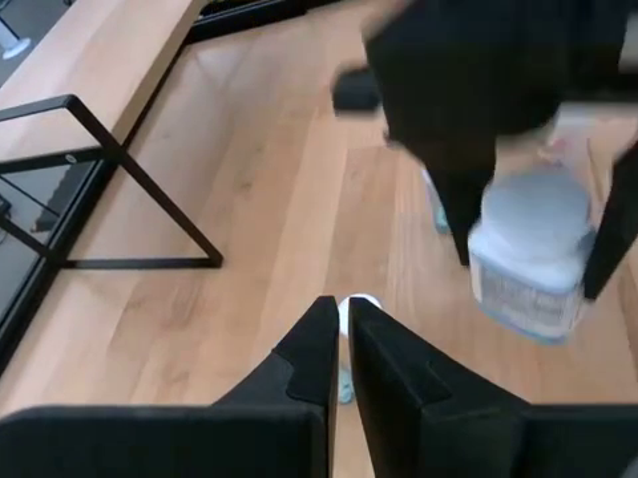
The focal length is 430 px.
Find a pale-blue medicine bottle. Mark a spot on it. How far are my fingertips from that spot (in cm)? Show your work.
Where the fingertips would meet: pixel (340, 319), depth ≈ 11.0 cm
Pale-blue medicine bottle: pixel (527, 259), depth ≈ 17.0 cm
Forward = object depth - fingertip depth = 17.0 - 11.0 = 6.0 cm
Right of the fingertips ≈ 8.0 cm
Down from the fingertips ≈ -1.3 cm
Total distance = √(forward² + right² + down²) = √(6.0² + 8.0² + (-1.3)²) = 10.1 cm
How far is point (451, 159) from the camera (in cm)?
18.4
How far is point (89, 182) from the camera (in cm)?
50.0
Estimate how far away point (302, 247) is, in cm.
35.5
